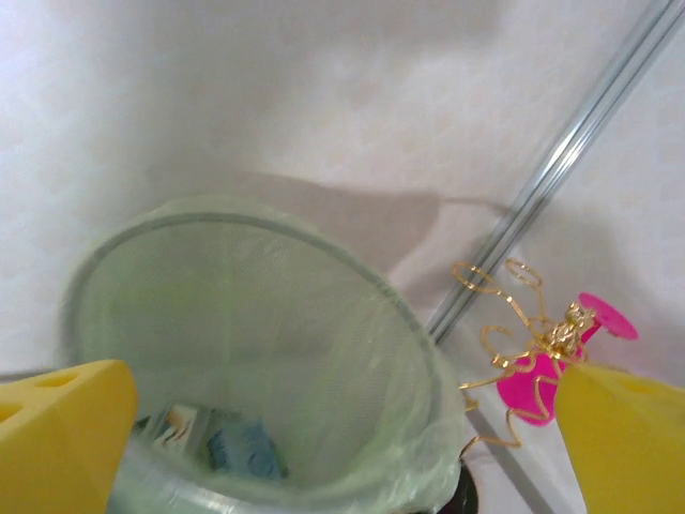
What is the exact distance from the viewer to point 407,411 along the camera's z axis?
286 mm

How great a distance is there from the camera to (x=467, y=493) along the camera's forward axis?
56.1 cm

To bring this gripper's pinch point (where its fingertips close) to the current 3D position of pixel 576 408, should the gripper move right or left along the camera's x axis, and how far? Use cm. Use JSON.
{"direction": "right", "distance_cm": 4.9}

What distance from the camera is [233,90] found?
36.8 centimetres

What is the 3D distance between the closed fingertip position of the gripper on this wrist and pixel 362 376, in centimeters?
29.8

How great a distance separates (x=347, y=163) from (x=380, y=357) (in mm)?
227

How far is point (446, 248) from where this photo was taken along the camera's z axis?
0.686 meters

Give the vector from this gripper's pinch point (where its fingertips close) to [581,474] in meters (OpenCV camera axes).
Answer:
(0.049, 0.016, -0.009)

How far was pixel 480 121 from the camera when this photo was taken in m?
0.526

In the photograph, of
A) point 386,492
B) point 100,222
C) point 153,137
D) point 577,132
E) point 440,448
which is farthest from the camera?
point 577,132

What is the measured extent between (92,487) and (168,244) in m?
0.287

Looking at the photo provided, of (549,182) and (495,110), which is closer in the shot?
(495,110)

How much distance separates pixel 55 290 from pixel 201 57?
0.916 ft

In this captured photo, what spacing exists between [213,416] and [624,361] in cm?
54.3

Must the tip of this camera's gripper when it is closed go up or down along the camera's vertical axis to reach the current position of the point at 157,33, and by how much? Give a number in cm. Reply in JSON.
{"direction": "up", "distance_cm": 19.8}

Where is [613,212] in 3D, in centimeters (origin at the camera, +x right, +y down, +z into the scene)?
(38.6, -6.0, 58.8)

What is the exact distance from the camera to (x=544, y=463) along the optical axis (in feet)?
2.150

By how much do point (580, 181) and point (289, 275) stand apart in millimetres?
480

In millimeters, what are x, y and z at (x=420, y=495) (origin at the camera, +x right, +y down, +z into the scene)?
(45, 137, 238)

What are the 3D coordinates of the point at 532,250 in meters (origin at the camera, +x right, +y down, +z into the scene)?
(0.316, -0.009, 0.689)

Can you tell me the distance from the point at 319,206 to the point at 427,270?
278 millimetres

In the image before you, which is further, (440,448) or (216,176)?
(216,176)

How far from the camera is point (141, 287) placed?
34.1 centimetres

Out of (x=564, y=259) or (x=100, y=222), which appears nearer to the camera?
(x=100, y=222)

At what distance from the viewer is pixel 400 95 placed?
0.448 meters

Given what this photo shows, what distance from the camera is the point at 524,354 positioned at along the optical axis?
0.561 m

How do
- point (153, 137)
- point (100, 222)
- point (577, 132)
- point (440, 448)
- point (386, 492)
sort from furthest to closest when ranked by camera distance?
point (577, 132) > point (100, 222) > point (153, 137) > point (440, 448) > point (386, 492)
